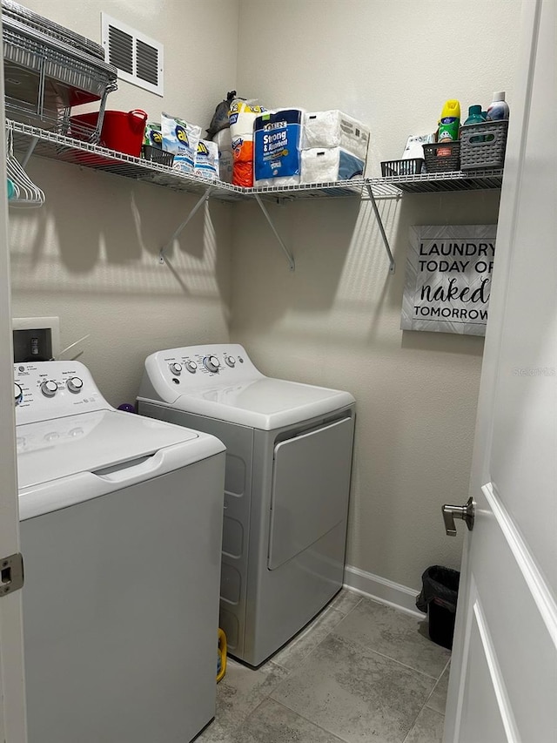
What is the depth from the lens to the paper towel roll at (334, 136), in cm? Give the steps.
Opposite edges: (302, 125), (369, 138)
Actual size across the line of sight: about 26.2 cm
Size in pixels = sqrt((369 - 302)^2 + (138 - 125)^2) = 68 px
Focal length: about 530 px
Depth = focal length * actual size / size in pixels = 530 * 26.2 / 68 = 204.2 cm
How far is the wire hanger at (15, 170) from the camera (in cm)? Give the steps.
Opposite edges: (6, 121), (43, 204)
Actual size across the line of sight: about 25.2 cm
Size in pixels = sqrt((43 - 6)^2 + (204 - 121)^2) = 91 px
Depth = focal length * actual size / size in pixels = 530 * 25.2 / 91 = 146.8 cm
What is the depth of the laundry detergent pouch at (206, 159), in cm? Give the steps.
Opposite edges: (206, 140), (206, 178)
Actual size across the line of sight: about 15.5 cm
Size in pixels = 178 - 140 = 38 px
Depth = focal length * actual size / size in pixels = 530 * 15.5 / 38 = 216.2 cm
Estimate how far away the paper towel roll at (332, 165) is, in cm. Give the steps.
Opposite edges: (300, 167), (364, 163)
Actual size across the line of sight: about 24.8 cm
Size in pixels = sqrt((364 - 300)^2 + (167 - 163)^2) = 64 px
Depth = focal length * actual size / size in pixels = 530 * 24.8 / 64 = 205.4 cm
